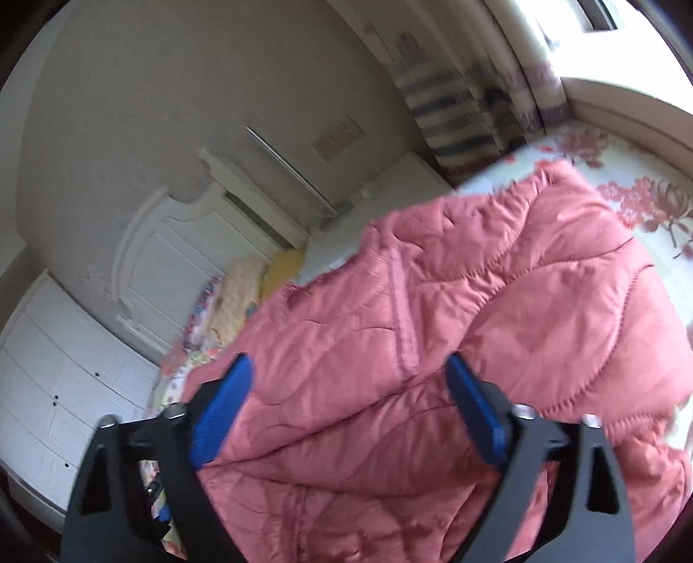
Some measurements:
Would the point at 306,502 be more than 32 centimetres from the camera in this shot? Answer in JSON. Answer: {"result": false}
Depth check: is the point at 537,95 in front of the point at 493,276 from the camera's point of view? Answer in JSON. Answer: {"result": false}
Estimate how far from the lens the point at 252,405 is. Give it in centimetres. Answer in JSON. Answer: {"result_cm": 20.6}
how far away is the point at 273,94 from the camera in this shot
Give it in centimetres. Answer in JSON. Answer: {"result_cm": 73.5}
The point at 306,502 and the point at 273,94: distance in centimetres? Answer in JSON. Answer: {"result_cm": 104.2}
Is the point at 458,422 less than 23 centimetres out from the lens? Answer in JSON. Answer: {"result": true}
